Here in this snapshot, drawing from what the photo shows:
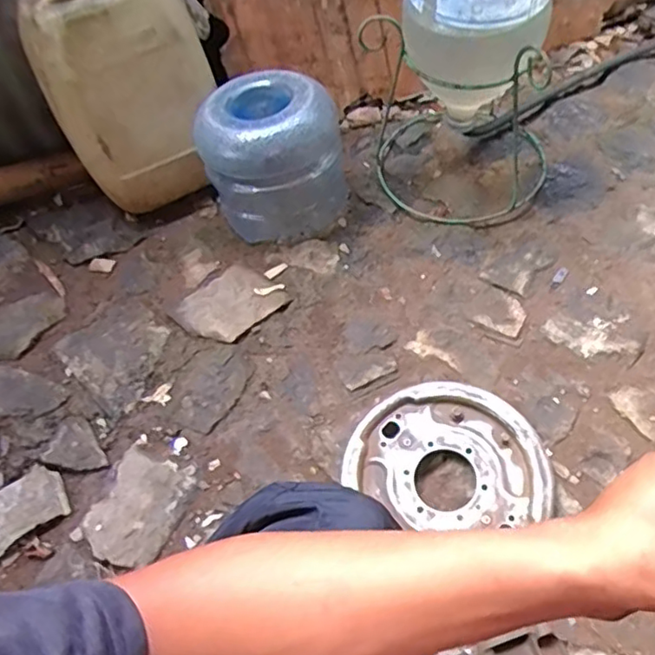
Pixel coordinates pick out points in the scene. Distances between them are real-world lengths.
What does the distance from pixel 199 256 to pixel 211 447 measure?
0.389 meters

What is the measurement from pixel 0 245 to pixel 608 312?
1.125m

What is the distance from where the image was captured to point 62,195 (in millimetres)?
1214

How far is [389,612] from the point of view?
308 millimetres

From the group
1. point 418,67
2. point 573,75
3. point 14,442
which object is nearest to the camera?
point 14,442

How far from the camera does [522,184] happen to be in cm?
116.2

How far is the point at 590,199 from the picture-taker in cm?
114.6

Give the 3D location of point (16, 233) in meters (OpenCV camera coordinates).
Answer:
(-0.593, -0.179, 1.165)

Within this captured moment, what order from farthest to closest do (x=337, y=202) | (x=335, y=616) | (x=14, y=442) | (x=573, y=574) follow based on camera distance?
(x=337, y=202), (x=14, y=442), (x=335, y=616), (x=573, y=574)

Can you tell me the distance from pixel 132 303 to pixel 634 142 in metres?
1.056

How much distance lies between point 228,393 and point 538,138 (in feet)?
2.769

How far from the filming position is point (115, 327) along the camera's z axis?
3.471 ft

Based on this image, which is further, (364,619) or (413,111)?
(413,111)

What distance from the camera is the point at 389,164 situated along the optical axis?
126.4 centimetres

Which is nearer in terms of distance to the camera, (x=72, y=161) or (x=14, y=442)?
(x=14, y=442)

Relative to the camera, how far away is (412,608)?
1.003ft

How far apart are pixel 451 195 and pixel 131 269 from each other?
2.103 feet

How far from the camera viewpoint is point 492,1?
2.796 ft

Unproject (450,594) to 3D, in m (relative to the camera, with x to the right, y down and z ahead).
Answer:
(0.063, 0.137, 0.301)

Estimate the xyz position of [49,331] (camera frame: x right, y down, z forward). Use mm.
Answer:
(-480, 8, 1051)

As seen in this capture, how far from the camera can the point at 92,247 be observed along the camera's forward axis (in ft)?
3.769

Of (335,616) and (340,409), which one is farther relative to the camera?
(340,409)

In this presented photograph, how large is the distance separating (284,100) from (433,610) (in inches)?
37.56
